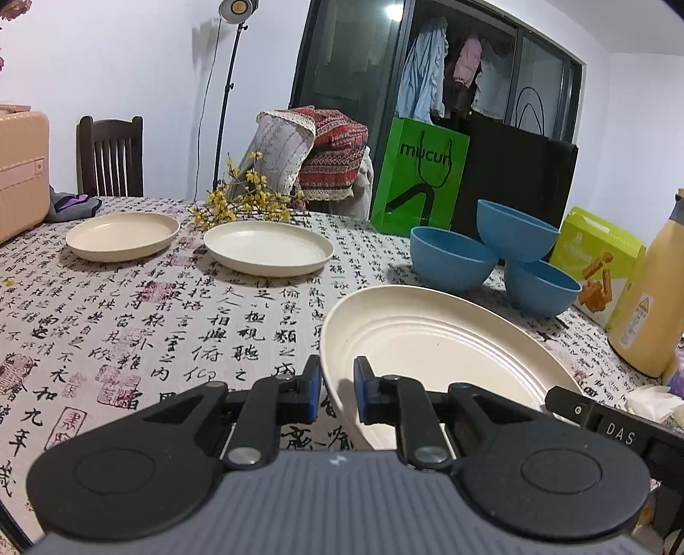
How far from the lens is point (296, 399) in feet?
0.317

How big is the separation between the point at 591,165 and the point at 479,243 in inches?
113.55

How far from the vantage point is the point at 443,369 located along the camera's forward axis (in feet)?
0.683

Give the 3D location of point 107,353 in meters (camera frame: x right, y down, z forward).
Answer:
(-0.210, 0.063, 0.227)

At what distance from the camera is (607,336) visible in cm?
44.5

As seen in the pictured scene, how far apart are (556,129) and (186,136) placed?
2.956 m

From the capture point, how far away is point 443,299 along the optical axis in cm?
23.9

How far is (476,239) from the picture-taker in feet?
2.349

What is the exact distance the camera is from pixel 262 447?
0.061 metres

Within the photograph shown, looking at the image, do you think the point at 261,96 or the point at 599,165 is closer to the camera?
the point at 261,96

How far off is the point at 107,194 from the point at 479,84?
3200 mm

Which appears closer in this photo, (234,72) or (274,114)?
(274,114)

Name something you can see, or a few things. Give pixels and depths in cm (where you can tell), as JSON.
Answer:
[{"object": "large cream plate", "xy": [432, 342], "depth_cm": 22.4}, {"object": "green bag", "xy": [421, 171], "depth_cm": 67.3}, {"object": "pink suitcase", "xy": [22, 171]}]

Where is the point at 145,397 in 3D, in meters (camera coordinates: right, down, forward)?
(-0.148, 0.087, 0.200)

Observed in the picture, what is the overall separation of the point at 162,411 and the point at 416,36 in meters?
3.205

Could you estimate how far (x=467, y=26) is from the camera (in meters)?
2.031

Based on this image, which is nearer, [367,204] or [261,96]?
[367,204]

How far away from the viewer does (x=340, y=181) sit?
1.200 metres
